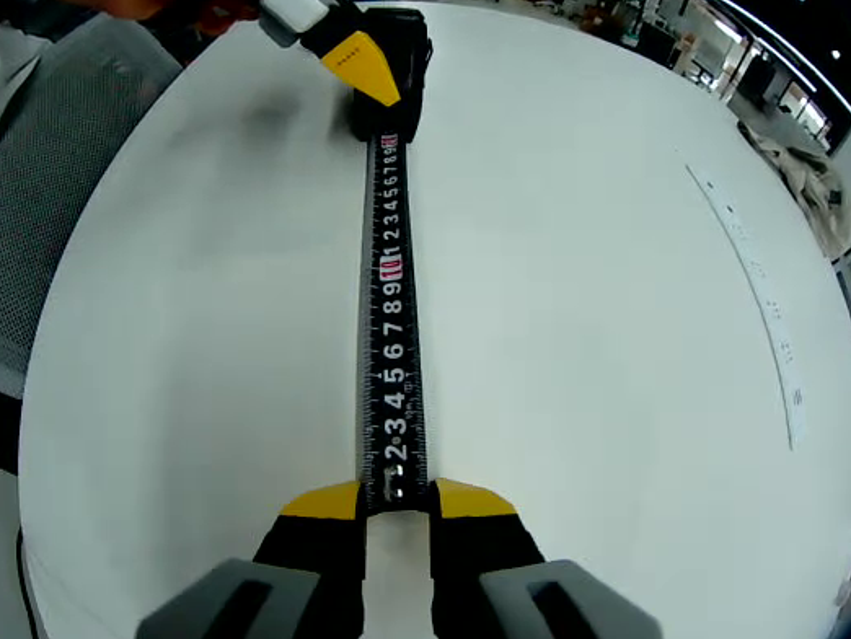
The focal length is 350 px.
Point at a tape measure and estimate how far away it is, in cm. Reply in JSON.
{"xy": [392, 475], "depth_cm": 11.3}
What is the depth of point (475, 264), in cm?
17.4
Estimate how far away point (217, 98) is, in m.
0.248
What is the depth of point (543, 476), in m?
0.131
